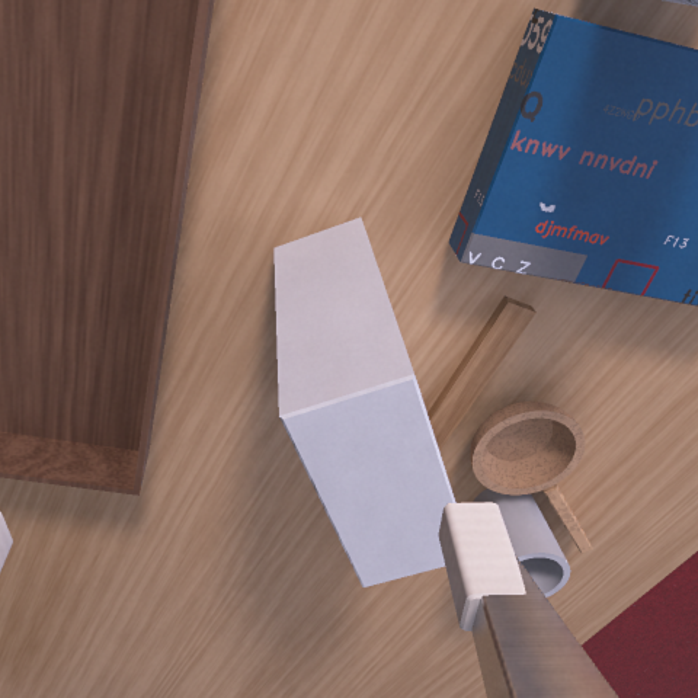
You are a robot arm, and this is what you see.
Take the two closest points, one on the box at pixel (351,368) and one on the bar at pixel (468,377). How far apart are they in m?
0.021m

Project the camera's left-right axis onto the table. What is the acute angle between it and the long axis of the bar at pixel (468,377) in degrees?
65°

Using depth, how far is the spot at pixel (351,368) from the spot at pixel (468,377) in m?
0.130m

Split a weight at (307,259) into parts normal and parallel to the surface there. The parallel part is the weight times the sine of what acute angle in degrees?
90°

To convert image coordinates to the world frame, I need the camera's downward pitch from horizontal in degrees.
56°

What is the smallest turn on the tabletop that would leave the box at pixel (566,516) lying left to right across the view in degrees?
60°

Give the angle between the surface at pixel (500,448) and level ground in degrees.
0°

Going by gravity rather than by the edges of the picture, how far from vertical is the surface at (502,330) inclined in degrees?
90°

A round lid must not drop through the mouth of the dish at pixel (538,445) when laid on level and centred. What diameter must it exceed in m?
0.043m

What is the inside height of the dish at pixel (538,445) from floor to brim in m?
0.013m

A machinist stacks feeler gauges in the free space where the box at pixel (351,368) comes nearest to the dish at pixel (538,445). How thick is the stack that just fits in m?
0.043m

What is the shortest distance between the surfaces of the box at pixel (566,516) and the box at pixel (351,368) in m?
0.094m

